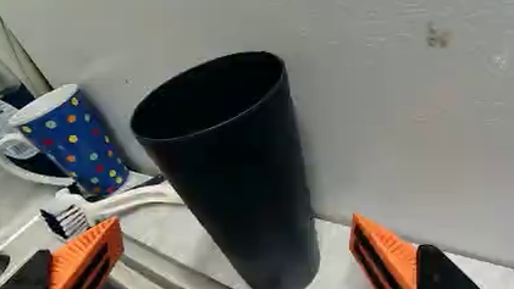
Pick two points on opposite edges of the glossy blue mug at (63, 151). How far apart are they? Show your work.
Real size ~ 12.3 cm
Opposite edges: (20, 176), (104, 128)
Size in the image = sqrt((104 - 20)**2 + (176 - 128)**2) = 97 px
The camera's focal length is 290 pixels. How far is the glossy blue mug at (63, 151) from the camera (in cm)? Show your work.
Distance from the camera = focal length * real size / size in the image = 290 * 12.3 / 97 = 36.8 cm
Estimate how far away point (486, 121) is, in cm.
15.2
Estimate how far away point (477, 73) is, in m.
0.141
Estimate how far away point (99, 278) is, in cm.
15.7
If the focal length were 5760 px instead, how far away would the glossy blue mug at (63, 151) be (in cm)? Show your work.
Distance from the camera = focal length * real size / size in the image = 5760 * 12.3 / 97 = 730.4 cm
